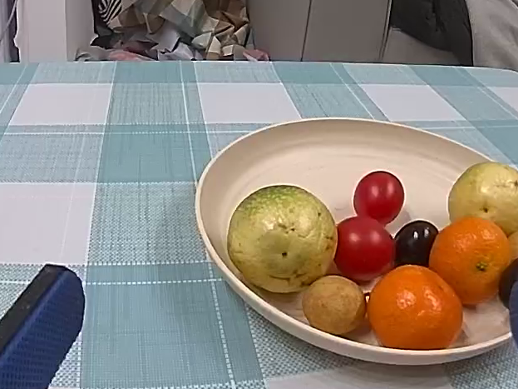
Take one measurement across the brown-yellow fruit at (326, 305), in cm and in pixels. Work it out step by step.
True size ≈ 3.2 cm
Opposite edges: (302, 305), (365, 305)
Size in the image = 365 - 302 = 63 px
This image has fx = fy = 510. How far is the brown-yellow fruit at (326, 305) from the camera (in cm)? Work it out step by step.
Distance = focal length × true size / size in the image = 510 × 3.2 / 63 = 25.9 cm
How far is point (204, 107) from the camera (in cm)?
48.6
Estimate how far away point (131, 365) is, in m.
0.226
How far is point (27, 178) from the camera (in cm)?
34.9
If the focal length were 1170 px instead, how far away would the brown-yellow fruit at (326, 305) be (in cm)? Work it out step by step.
Distance = focal length × true size / size in the image = 1170 × 3.2 / 63 = 59.4 cm
